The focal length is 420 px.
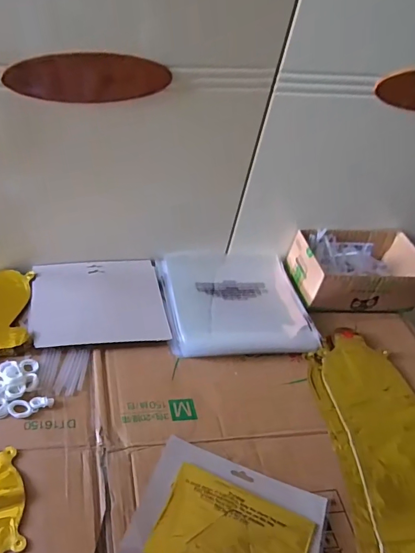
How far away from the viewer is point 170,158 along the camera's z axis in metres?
0.69

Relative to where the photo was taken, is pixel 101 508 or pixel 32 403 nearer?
pixel 101 508

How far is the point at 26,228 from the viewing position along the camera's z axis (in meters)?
0.66

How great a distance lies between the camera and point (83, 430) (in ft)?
1.55

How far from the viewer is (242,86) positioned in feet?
2.09

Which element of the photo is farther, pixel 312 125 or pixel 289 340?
pixel 312 125

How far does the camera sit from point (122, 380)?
0.54m

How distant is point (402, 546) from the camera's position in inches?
17.96

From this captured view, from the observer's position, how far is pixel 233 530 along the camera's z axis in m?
0.39

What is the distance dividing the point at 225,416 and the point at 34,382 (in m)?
0.26

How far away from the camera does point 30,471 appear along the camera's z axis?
0.41 metres

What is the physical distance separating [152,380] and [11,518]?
0.25 m

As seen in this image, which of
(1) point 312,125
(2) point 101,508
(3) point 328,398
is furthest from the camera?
(1) point 312,125

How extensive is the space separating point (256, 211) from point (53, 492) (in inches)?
24.91

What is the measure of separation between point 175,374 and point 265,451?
0.513ft

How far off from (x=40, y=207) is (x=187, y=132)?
0.24m

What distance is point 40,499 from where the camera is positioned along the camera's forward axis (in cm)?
39.0

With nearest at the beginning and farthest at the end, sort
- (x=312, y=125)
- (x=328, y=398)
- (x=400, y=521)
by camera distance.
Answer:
(x=400, y=521) < (x=328, y=398) < (x=312, y=125)

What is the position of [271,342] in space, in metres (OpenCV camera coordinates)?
(0.092, 0.105, 0.649)

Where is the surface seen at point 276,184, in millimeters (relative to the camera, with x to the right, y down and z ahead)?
(111, -150, 858)

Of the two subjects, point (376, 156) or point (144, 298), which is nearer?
point (144, 298)

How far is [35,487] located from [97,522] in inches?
3.16

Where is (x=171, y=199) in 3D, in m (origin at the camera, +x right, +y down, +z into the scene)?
(-0.065, -0.113, 0.716)
